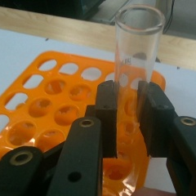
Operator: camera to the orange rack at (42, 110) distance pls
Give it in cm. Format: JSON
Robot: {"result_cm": 13.8}
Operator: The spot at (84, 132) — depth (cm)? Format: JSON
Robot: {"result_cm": 6.9}
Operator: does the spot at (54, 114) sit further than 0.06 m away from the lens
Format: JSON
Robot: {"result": true}
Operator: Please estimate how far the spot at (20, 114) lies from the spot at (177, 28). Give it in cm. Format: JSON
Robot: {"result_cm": 160.8}
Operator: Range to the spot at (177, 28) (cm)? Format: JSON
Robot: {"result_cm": 143.7}
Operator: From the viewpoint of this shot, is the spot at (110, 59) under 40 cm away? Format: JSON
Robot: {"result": true}
